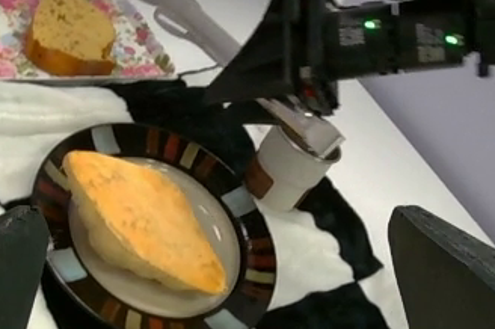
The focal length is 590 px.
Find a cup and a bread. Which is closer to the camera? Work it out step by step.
Cup: pixel (285, 168), depth ≈ 57.9 cm
Bread: pixel (141, 224), depth ≈ 44.2 cm
Comparison: 44.2 < 57.9
Closer to the camera: bread
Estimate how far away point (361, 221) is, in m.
0.65
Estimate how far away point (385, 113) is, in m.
0.94
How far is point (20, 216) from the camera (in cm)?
13.4
